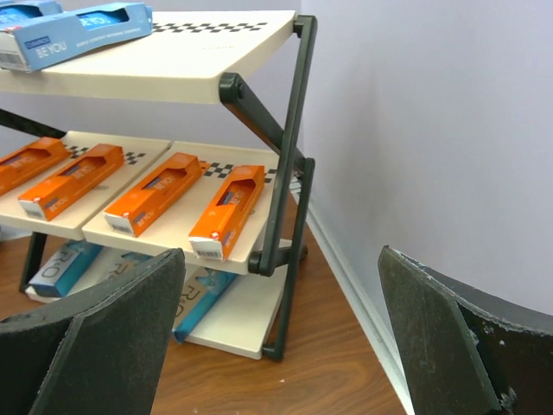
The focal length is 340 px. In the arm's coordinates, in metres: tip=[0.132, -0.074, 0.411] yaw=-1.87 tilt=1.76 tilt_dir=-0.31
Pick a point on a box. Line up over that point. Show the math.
Box: pixel (135, 211)
Going straight down, the gripper lands: below the picture
Error right in the picture ≈ -0.184 m
Error up in the picture ≈ 0.211 m
Picture right, in the arm's axes = (cos(yaw), sin(yaw)) = (cos(-1.87), sin(-1.87)) = (-0.295, -0.956)
Picture up, in the arm's axes = (-sin(yaw), cos(yaw)) = (0.956, -0.295)
Move = error right · picture right + error up · picture up = -0.184 · (-0.295, -0.956) + 0.211 · (0.956, -0.295) = (0.256, 0.114) m
Goal = tip + move = (0.132, -0.074) + (0.256, 0.114) = (0.388, 0.040) m
Length of the move = √(0.256² + 0.114²) = 0.280 m
Lined up already (within 0.02 m)? 0.280 ≥ 0.02, so no
